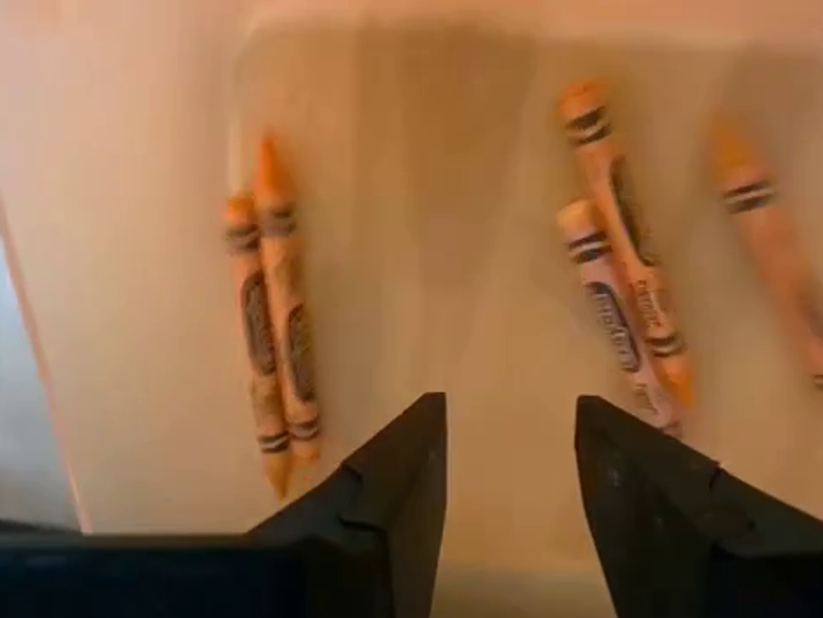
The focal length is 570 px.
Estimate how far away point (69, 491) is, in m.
0.182
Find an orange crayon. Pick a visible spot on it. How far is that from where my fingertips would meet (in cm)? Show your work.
Where the fingertips would meet: at (514, 419), depth ≈ 11.0 cm
Orange crayon: at (759, 216), depth ≈ 14.2 cm
Forward = object depth - fingertip depth = 14.2 - 11.0 = 3.2 cm
Right of the fingertips ≈ 6.5 cm
Down from the fingertips ≈ -4.5 cm
Distance = √(forward² + right² + down²) = √(3.2² + 6.5² + (-4.5)²) = 8.5 cm
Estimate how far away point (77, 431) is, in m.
0.173
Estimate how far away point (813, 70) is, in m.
0.132
